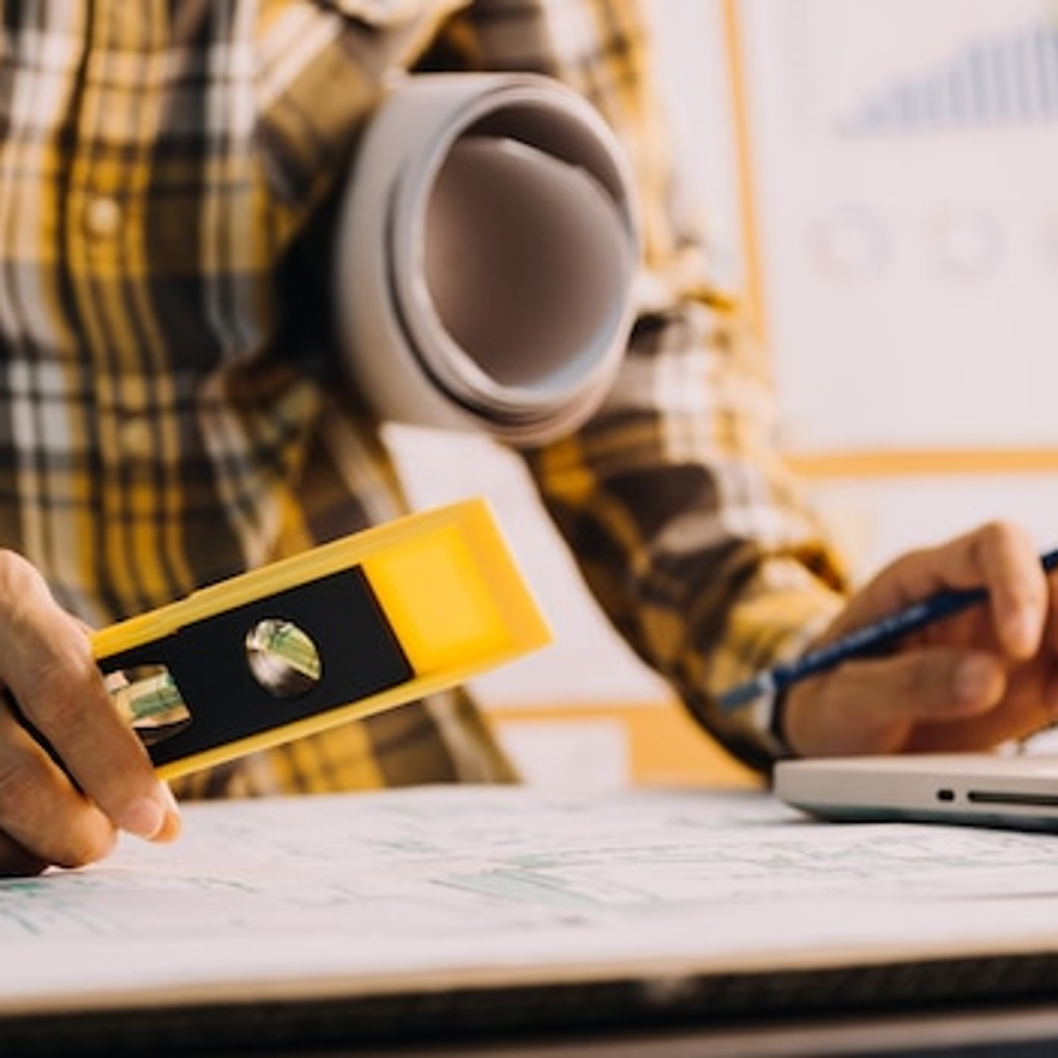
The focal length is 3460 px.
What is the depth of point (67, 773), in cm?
98.0
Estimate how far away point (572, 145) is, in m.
1.399
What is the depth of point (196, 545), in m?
1.416
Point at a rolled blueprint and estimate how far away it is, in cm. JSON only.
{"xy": [488, 256], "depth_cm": 141.9}
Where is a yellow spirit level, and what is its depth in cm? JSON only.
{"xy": [314, 638], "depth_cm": 94.2}
